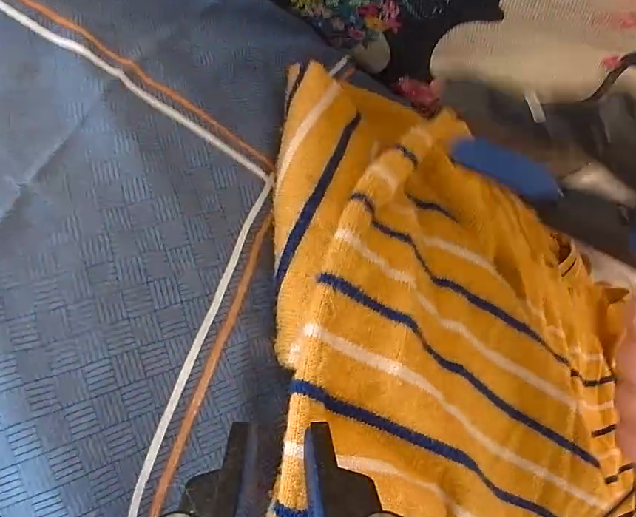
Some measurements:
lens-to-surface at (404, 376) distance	7.0 in.
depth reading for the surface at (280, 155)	8.5 in.
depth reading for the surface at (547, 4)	8.0 in.
